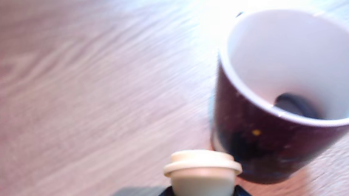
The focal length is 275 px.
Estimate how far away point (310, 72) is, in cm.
17.3
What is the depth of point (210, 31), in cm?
26.5
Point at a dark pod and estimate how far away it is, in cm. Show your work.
Location: (297, 104)
Edges: (277, 98), (319, 112)
Size in pixels = √((319 − 277)² + (112 − 98)²) = 44 px
Actual size ≈ 2.8 cm
Distance from the camera = focal length × actual size / size in pixels = 275 × 2.8 / 44 = 17.5 cm
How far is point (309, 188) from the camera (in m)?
0.18
